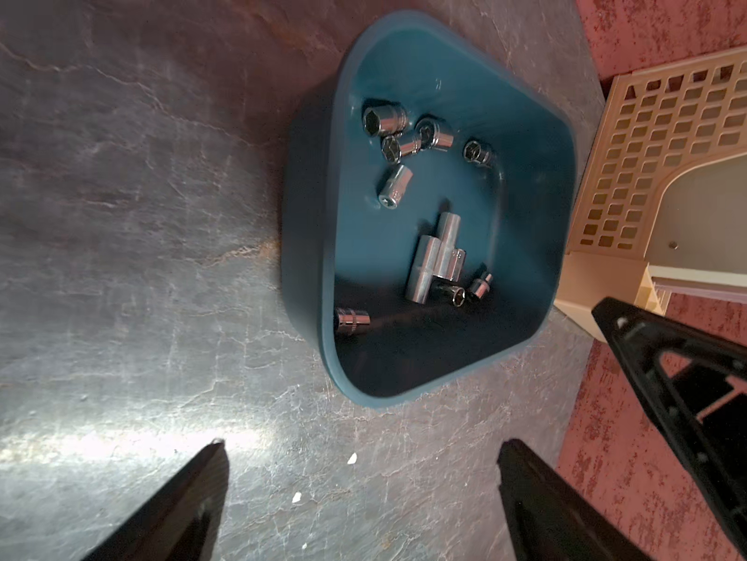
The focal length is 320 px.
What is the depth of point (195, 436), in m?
0.165
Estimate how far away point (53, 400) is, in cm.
12.6
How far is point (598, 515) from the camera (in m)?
0.066
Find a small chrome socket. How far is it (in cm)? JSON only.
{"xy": [386, 119], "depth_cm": 18.6}
